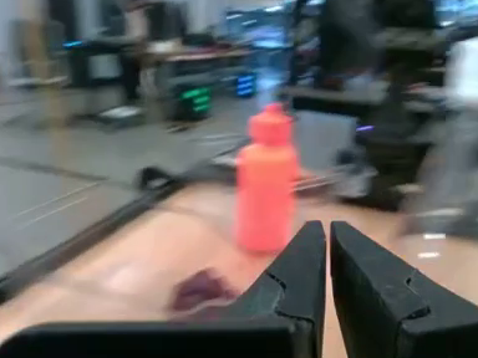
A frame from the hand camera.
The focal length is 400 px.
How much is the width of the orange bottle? 3.4 inches
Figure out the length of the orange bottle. 7.9 inches
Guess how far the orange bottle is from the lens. 20.5 inches
